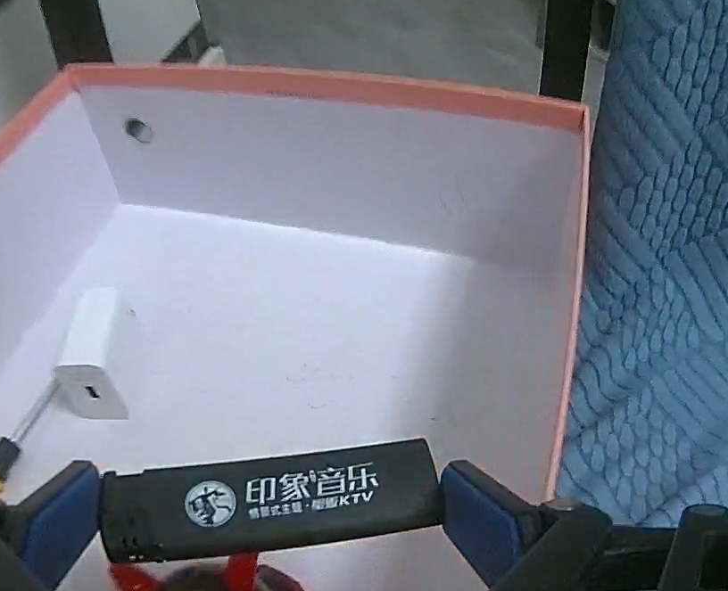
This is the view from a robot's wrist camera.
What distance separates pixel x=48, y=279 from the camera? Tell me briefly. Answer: Close to 39.7 centimetres.
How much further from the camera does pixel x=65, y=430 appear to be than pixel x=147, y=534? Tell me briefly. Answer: About 20.5 centimetres further away.
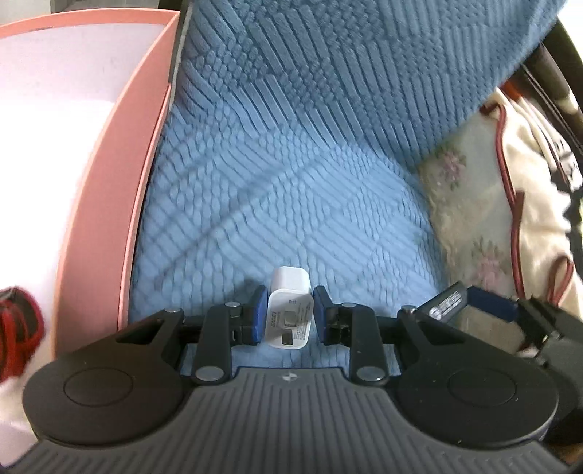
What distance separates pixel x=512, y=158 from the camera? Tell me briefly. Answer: Close to 26.4 centimetres.
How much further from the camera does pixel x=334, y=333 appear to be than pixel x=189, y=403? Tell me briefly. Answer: About 5.6 centimetres further away.
